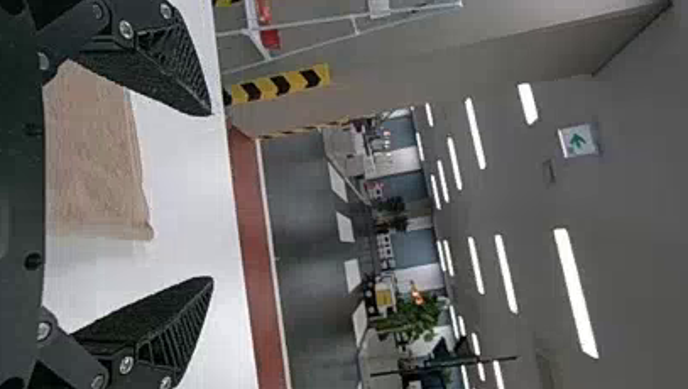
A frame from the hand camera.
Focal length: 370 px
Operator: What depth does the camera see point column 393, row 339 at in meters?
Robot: 9.40 m
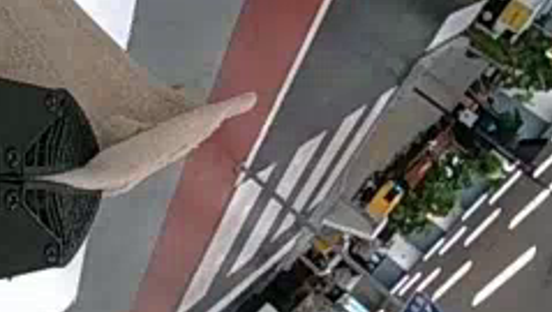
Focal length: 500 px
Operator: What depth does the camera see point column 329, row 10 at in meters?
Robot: 3.24 m
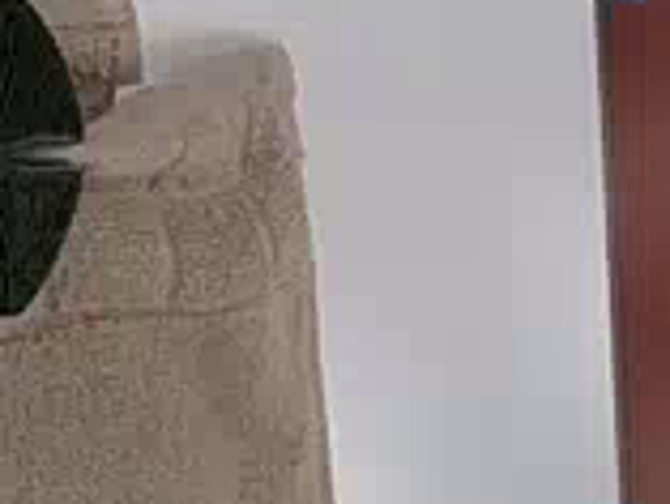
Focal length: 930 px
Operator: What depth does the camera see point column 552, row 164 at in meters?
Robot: 0.39 m
